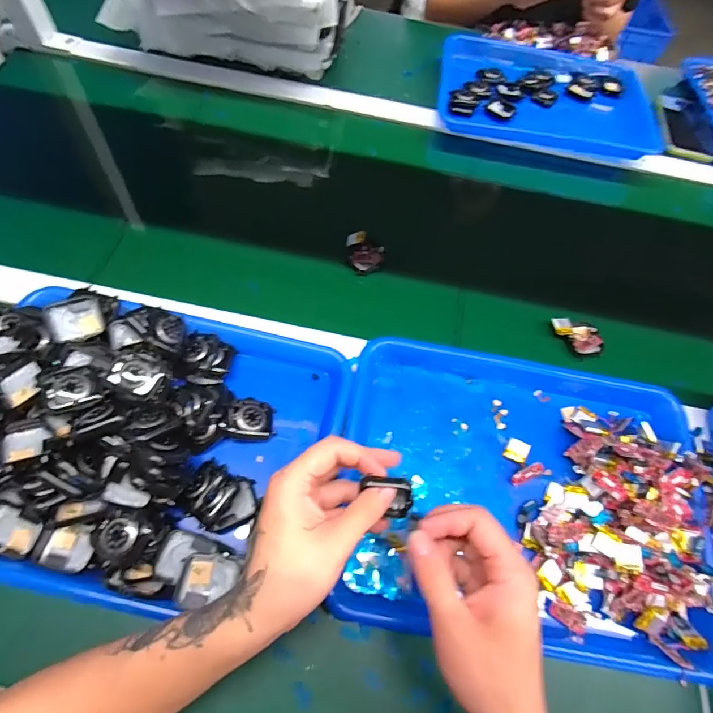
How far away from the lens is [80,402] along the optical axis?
0.345 m

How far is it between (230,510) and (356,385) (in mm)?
154

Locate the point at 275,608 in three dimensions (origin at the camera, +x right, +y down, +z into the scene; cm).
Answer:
(-4.7, 14.7, 24.8)

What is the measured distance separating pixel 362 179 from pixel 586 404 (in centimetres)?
100.4

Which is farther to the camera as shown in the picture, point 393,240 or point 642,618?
point 393,240

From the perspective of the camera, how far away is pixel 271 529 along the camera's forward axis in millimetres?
264

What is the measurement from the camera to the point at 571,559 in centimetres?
36.8

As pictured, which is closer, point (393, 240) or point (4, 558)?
point (4, 558)

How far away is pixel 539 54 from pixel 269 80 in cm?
44.6

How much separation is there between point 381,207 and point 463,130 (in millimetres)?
657

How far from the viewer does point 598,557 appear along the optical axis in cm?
36.1

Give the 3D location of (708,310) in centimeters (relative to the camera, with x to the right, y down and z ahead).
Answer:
(96.0, -12.6, 115.9)

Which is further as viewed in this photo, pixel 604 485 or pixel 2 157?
pixel 2 157

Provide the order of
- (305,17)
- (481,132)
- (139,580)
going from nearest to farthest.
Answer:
(139,580) < (305,17) < (481,132)

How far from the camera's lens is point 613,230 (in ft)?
4.381

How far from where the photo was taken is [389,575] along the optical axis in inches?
13.85

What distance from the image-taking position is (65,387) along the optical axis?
13.49 inches

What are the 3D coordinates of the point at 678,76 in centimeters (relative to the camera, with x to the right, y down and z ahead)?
(58.5, -50.8, 77.2)

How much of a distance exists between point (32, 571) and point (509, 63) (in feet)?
2.946

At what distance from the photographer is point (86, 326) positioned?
38.7 centimetres

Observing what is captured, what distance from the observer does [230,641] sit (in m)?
0.246

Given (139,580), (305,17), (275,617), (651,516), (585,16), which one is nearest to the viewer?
(275,617)

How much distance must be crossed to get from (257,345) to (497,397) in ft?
0.829
